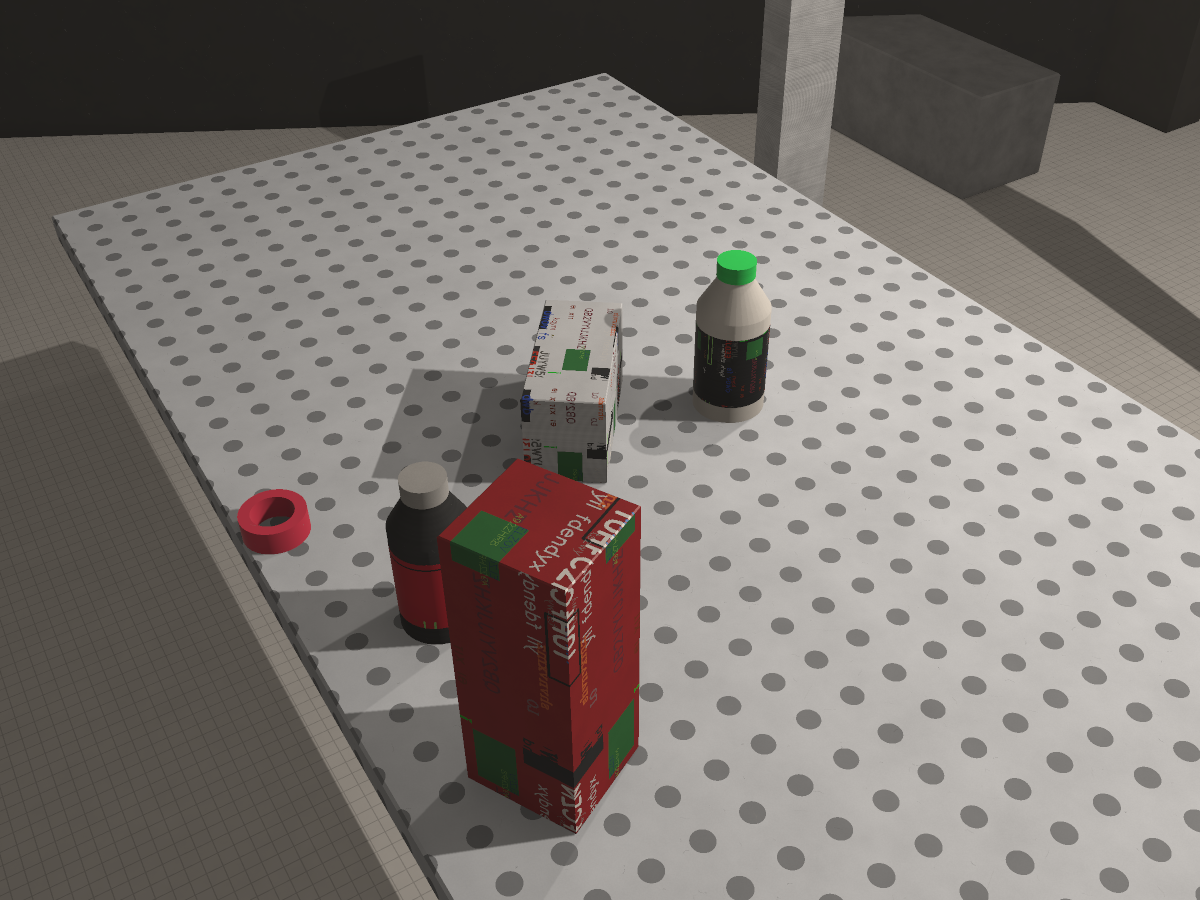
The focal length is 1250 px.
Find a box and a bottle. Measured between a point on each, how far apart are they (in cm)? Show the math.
Box: at (545, 638), depth ≈ 61.1 cm
Bottle: at (731, 342), depth ≈ 94.7 cm
Difference across the image ≈ 21.6 cm
Depth difference = 94.7 - 61.1 = 33.6 cm
Distance = sqrt(difference across the image^2 + depth difference^2) = sqrt(21.6^2 + 33.6^2) = 39.9 cm
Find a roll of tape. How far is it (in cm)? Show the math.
Position in the image: (279, 533)
Edges: (240, 530), (308, 513)
Size in the image = sqrt((308 - 240)^2 + (530 - 513)^2) = 70 px
Actual size ≈ 4.8 cm
Distance from the camera = focal length * actual size / size in the image = 1250 * 4.8 / 70 = 85.7 cm
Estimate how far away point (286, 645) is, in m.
1.83
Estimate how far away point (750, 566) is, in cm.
86.9
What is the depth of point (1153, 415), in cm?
99.6
